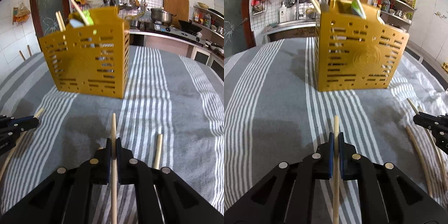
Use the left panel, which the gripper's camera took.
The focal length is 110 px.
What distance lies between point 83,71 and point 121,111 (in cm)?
9.3

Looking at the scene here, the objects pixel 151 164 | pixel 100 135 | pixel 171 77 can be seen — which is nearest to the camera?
pixel 151 164

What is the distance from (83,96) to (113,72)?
7.8 centimetres

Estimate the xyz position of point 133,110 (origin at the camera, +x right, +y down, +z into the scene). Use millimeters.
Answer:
(35, -2, 173)

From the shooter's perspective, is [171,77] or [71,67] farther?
[171,77]

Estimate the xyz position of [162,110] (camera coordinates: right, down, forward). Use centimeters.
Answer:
(8.7, -0.3, 16.8)

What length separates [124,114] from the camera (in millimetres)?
170

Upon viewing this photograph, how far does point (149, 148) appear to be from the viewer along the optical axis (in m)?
0.132

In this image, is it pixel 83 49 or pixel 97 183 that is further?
pixel 83 49

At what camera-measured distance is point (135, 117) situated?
164 mm

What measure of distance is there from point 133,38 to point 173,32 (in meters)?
0.419

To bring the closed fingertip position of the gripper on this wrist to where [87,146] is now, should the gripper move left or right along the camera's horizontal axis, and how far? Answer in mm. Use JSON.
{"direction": "left", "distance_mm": 36}

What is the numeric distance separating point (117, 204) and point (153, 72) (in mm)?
278

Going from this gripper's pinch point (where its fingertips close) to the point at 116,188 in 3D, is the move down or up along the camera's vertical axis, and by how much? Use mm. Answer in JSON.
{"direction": "down", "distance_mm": 41}

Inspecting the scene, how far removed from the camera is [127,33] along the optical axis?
0.435 feet

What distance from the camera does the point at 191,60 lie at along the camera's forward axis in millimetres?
314

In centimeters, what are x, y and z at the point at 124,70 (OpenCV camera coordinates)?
(2.0, -6.8, 16.4)

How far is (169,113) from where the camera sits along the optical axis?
0.163 metres

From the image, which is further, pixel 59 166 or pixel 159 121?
pixel 159 121

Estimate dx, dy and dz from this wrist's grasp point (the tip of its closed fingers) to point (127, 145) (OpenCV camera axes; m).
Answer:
(0.018, 0.007, 0.009)

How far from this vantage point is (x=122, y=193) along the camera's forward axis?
0.099m

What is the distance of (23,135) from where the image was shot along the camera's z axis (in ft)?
0.491

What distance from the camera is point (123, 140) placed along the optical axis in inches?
5.59

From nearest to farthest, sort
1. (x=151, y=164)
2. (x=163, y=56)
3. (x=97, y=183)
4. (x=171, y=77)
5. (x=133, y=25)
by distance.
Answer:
1. (x=97, y=183)
2. (x=151, y=164)
3. (x=171, y=77)
4. (x=163, y=56)
5. (x=133, y=25)

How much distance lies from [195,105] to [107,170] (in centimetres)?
21.2

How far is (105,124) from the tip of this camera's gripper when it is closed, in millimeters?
38

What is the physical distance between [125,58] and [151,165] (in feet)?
0.521
